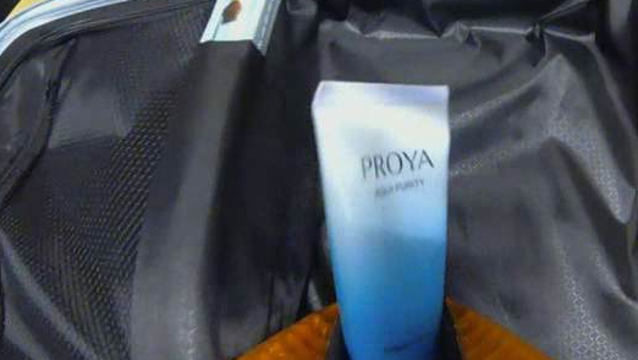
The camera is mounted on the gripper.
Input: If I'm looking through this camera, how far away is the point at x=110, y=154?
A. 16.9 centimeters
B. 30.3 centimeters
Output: A
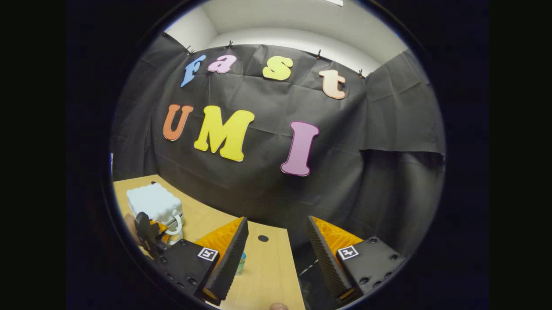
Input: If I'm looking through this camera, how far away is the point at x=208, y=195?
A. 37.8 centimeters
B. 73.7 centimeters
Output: B
